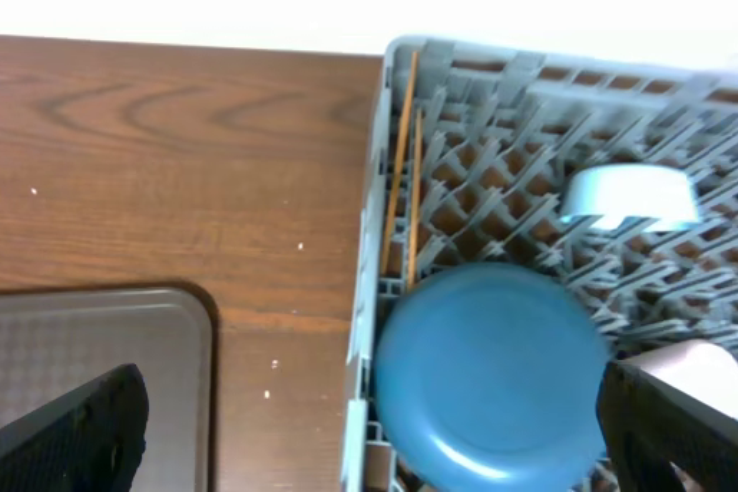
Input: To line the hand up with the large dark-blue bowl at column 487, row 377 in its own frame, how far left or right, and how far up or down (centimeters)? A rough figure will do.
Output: 9 centimeters to the right, 18 centimeters down.
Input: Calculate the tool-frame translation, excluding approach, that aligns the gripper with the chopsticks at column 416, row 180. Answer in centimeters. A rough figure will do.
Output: 6 centimeters to the right, 9 centimeters down.
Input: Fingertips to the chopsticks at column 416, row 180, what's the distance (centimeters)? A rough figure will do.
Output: 42 centimeters.
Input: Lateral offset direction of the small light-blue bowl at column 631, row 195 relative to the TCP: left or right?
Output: Right.
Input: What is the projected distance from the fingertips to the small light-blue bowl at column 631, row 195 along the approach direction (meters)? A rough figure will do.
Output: 0.30 meters.
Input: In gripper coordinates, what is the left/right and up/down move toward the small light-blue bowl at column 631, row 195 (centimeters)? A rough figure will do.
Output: 23 centimeters to the right, 6 centimeters down.
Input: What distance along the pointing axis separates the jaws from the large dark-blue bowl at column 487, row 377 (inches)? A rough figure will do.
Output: 8 inches.
